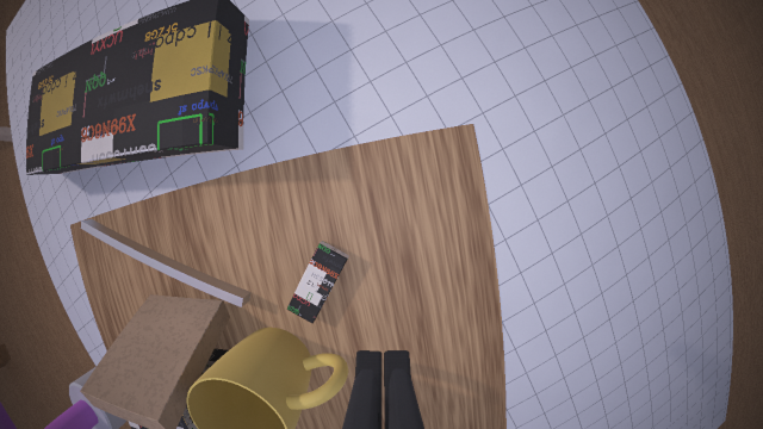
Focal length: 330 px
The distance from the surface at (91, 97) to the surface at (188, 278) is 17.6 cm.
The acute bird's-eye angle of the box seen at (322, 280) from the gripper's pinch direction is 61°.
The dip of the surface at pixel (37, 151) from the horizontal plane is 0°.
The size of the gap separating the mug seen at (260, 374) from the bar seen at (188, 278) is 2.3 cm.
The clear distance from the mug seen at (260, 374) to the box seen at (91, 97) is 13.9 cm.
